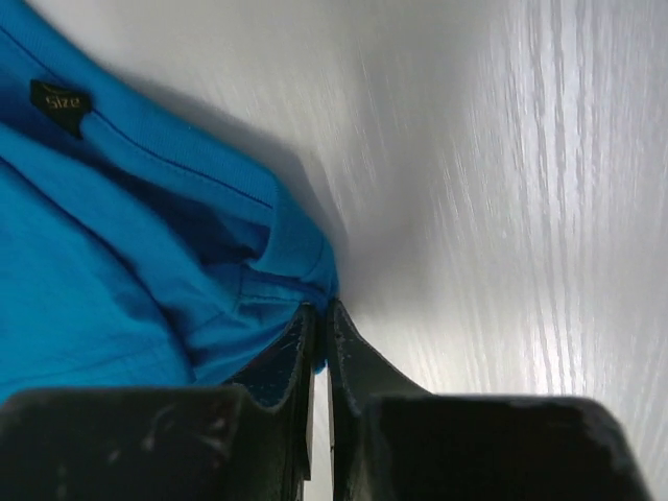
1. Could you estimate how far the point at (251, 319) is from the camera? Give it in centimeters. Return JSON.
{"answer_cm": 14.6}
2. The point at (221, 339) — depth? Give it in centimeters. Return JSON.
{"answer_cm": 15.7}
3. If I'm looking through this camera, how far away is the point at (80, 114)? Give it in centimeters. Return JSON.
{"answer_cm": 12.2}
